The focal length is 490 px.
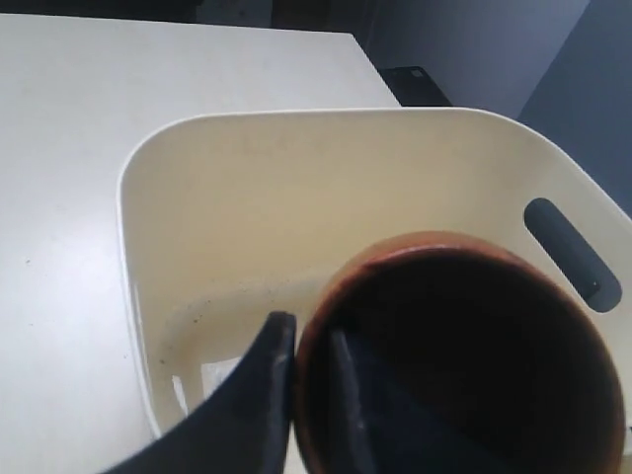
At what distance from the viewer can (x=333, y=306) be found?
0.107m

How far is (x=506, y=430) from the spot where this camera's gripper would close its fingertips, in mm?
53

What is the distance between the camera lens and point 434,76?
1057 millimetres

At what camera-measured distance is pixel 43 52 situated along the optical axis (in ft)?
1.549

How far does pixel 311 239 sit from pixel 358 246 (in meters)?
0.041

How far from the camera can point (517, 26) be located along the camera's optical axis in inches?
32.39

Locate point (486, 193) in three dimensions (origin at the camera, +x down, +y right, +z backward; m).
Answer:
(-0.016, 0.115, -0.328)

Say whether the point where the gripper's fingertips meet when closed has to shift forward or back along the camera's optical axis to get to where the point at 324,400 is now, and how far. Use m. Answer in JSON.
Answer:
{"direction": "back", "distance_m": 0.035}

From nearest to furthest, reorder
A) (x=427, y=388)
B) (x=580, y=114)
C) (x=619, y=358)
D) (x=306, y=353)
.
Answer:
(x=306, y=353)
(x=427, y=388)
(x=619, y=358)
(x=580, y=114)

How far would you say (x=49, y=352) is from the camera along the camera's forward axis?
0.282 meters

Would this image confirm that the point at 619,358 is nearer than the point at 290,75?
Yes

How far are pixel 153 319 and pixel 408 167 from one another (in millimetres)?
180

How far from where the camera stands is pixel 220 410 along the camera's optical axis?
0.075 m

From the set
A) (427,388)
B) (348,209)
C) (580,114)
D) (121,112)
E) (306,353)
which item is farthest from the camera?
(580,114)

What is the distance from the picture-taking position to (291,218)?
1.008 ft

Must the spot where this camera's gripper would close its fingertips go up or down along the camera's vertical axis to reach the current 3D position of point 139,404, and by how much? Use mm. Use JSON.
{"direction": "down", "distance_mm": 73}

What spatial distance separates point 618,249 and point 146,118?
1.225 ft

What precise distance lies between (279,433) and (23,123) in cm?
41.7

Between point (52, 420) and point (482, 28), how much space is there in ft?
2.981

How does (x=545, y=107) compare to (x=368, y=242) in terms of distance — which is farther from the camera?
(x=545, y=107)

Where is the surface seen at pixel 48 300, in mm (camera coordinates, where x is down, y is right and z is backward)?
(52, -164, -303)

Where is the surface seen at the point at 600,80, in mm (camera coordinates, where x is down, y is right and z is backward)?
(-186, 392, -672)

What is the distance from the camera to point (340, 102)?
0.525 metres

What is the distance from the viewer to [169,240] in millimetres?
259

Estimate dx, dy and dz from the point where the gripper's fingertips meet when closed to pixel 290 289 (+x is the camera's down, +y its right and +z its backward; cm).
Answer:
(2.0, -1.6, -22.1)

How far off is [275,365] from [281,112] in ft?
0.593

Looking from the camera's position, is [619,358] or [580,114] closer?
[619,358]
